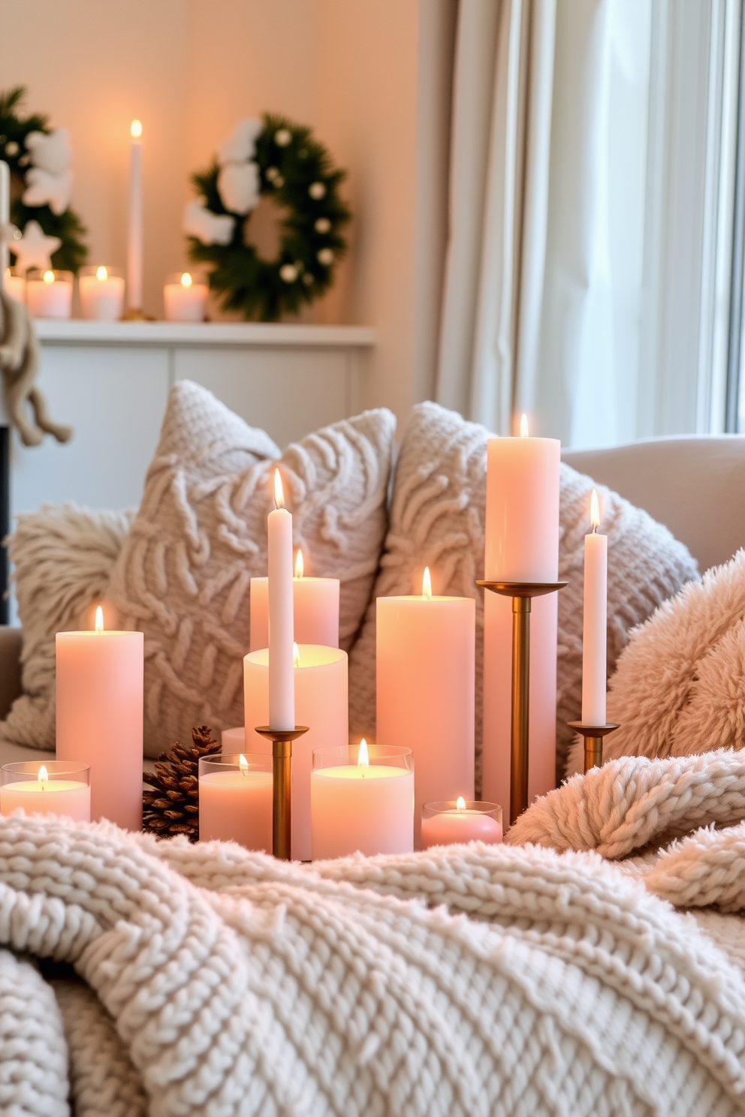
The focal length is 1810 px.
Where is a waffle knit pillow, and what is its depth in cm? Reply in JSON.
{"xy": [457, 558], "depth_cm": 198.4}
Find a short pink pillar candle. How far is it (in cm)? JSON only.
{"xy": [103, 716], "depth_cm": 147.5}
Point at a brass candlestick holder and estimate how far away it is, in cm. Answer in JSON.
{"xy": [520, 681], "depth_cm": 146.3}
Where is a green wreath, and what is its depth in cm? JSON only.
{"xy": [300, 229], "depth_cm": 377.0}
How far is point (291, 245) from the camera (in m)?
3.77
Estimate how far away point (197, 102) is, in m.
4.09
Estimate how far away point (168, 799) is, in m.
1.54
